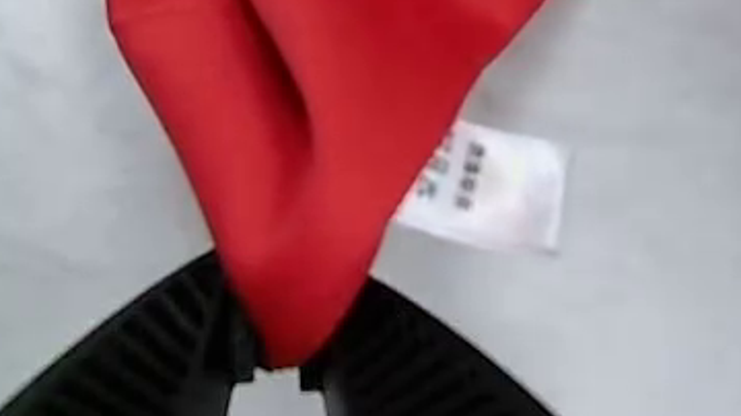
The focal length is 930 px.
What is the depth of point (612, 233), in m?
0.151
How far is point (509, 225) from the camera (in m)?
0.155
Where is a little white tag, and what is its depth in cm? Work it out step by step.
Location: (484, 186)
Endpoints: (471, 246), (499, 130)
Apparent span = √((499 - 471)² + (246 - 130)²) = 119 px
Real span ≈ 2.0 cm
Depth = focal length × real span / apparent span = 930 × 2.0 / 119 = 15.6 cm
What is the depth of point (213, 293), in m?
0.121
